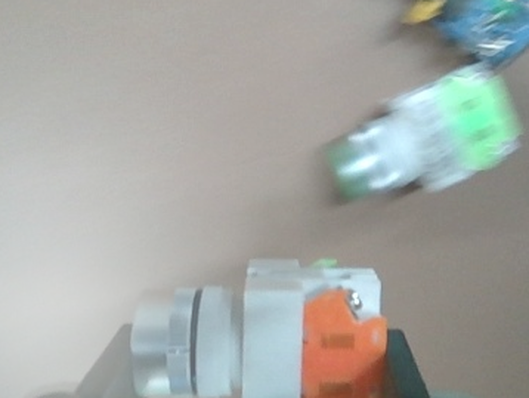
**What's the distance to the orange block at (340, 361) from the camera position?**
Around 5.4 in.

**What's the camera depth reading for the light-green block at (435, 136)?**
Around 7.9 in.

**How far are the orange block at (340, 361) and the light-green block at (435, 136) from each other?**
Around 3.9 in.

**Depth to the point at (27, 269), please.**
Around 9.8 in.

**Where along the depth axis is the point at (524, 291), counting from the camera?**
Around 9.5 in.

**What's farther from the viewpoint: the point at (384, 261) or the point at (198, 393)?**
The point at (384, 261).

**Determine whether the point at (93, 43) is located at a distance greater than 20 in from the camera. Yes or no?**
No.

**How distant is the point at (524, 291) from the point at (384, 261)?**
Around 2.4 in.

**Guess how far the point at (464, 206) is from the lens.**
Around 9.3 in.

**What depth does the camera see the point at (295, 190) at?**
Around 9.3 in.

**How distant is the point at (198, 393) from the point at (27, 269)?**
Around 5.4 in.

